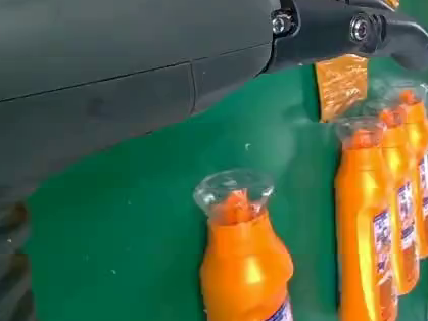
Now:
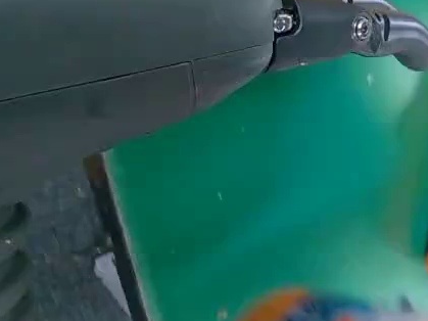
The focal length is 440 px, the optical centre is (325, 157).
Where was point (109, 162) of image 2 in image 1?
out of view
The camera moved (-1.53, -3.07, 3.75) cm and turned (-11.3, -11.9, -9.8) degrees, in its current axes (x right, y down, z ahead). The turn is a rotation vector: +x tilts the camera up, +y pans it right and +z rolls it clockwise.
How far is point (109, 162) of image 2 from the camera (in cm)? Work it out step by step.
Same point in image 1: out of view, so can't triangulate
Depth ≈ 22.5 cm
